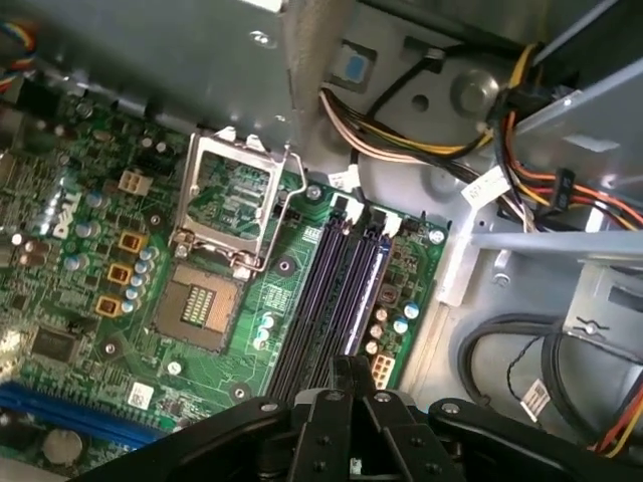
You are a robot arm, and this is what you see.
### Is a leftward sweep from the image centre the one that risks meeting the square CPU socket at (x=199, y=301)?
yes

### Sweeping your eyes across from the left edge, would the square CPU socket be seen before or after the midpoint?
before

